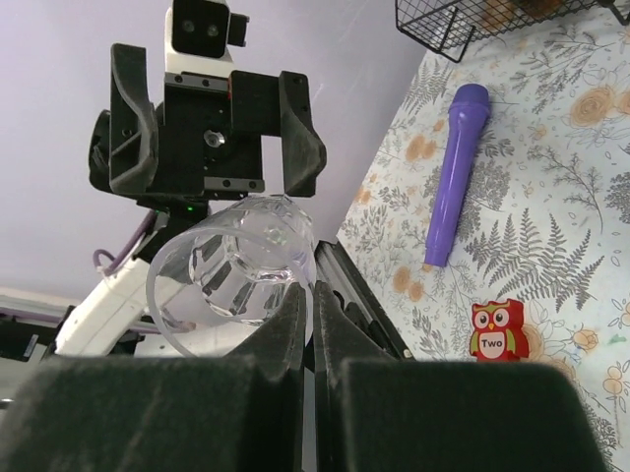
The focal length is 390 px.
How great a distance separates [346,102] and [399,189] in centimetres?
21.3

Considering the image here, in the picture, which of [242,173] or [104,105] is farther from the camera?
[104,105]

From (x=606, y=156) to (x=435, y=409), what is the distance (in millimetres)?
408

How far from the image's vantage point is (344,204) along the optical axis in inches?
32.44

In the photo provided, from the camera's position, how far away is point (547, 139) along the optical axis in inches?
15.82

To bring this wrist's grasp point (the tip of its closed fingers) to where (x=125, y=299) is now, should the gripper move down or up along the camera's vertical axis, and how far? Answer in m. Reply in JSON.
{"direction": "down", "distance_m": 0.046}

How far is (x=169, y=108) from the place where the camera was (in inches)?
11.19

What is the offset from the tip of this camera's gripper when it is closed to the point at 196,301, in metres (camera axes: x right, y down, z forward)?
(-0.049, 0.007, 0.016)

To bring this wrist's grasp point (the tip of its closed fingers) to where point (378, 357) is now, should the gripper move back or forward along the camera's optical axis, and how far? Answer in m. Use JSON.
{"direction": "back", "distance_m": 0.073}

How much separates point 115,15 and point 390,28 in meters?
0.45

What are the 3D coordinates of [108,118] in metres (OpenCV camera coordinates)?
(-0.173, -0.102, 0.322)

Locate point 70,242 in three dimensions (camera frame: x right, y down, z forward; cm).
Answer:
(-46.6, 0.4, 72.9)

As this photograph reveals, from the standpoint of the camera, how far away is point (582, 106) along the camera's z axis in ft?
1.24

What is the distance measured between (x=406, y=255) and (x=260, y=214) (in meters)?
0.43

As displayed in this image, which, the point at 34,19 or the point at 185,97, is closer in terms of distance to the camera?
the point at 185,97

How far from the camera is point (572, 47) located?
0.41 meters

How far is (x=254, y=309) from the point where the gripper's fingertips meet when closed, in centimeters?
3.8

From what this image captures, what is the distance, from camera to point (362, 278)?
66.9cm

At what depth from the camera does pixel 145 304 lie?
433 millimetres

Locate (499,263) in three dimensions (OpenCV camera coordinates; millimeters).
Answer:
(198, 24, 414)

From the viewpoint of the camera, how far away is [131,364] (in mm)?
34

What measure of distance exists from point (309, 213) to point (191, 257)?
2.165 ft

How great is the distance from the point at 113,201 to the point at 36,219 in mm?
139

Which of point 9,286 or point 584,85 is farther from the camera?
point 9,286

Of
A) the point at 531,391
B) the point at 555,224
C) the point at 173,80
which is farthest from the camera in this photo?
the point at 555,224

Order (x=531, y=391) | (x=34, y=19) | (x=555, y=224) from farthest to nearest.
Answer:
(x=34, y=19) > (x=555, y=224) > (x=531, y=391)

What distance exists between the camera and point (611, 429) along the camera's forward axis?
282 mm
